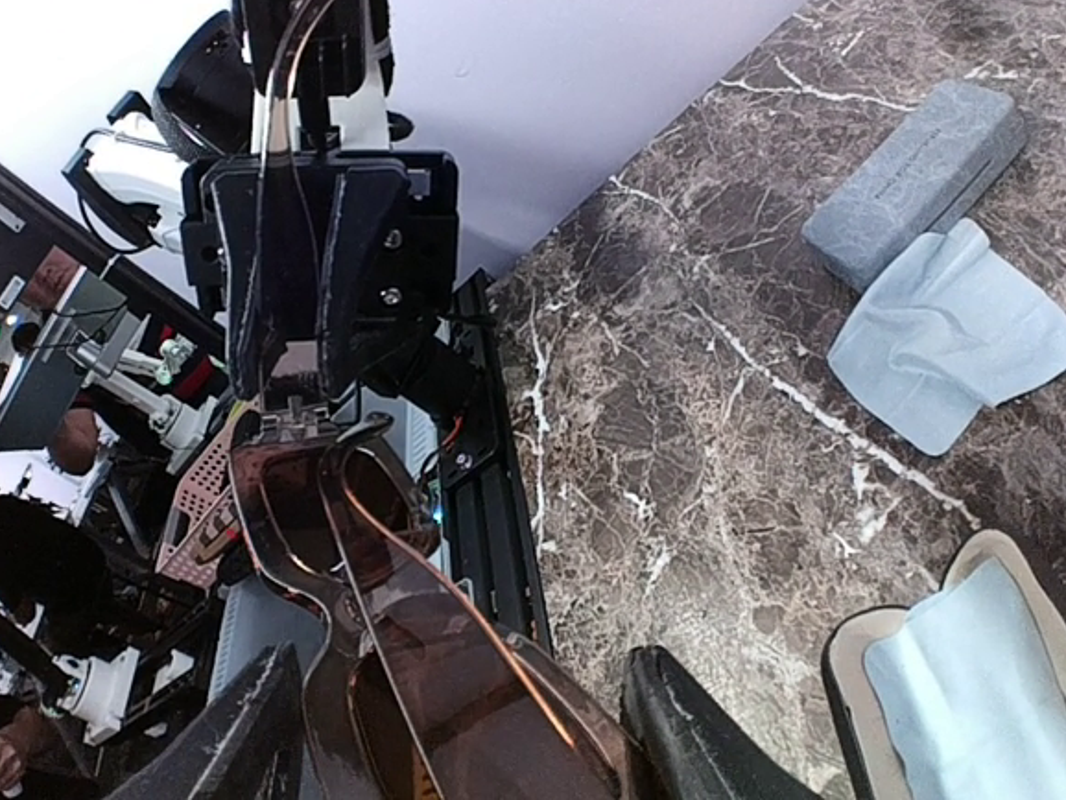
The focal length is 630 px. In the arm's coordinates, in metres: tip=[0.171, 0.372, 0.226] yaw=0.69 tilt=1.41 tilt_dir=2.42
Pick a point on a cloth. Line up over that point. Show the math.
Cloth: at (950, 334)
Where the gripper would land: (462, 679)
Offset right in the image ≈ 0.141 m
Offset up in the image ≈ 0.163 m
Image right, in the arm's axes = (cos(yaw), sin(yaw)) = (cos(0.69), sin(0.69)) = (0.771, 0.637)
Image up, in the arm's axes = (-sin(yaw), cos(yaw)) = (-0.637, 0.771)
Move = offset right × image right + offset up × image up = 0.141 × (0.771, 0.637) + 0.163 × (-0.637, 0.771) = (0.005, 0.215) m
Target = tip + move = (0.171, 0.372) + (0.005, 0.215) = (0.176, 0.587) m
Distance to move = √(0.005² + 0.215²) = 0.215 m
Lined up already (within 0.02 m)? 0.215 ≥ 0.02, so no
